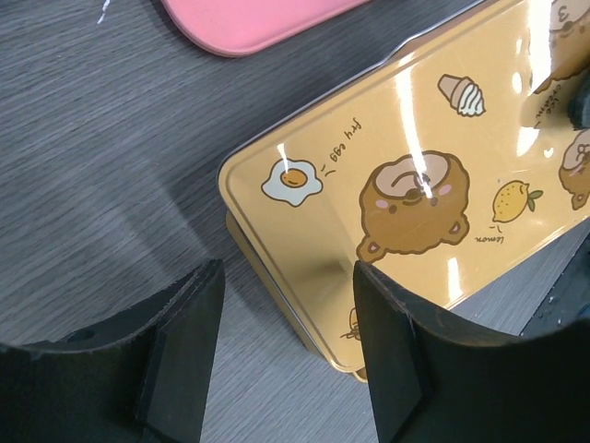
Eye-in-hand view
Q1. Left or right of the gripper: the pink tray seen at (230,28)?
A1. Left

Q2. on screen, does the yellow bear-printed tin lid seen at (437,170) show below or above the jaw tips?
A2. Above

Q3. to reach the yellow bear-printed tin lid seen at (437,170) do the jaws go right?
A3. Yes

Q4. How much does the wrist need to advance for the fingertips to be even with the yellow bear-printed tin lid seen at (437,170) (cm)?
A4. 3.3 centimeters

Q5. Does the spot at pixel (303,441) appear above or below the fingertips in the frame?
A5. Below

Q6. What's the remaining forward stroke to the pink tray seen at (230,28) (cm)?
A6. 13.5 centimeters

